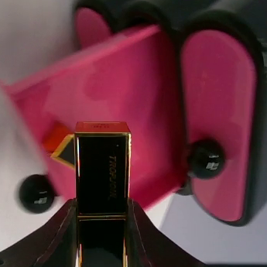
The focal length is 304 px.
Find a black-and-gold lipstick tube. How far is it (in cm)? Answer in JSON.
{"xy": [102, 170], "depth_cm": 12.8}
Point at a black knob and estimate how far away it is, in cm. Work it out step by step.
Position in the image: (207, 157)
Endpoints: (205, 139), (205, 179)
Apparent size = 179 - 139 = 40 px
Actual size ≈ 2.8 cm
Depth = focal length * actual size / apparent size = 304 * 2.8 / 40 = 21.3 cm
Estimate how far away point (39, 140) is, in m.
0.21
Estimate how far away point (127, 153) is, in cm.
12.7
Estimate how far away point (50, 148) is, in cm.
21.6
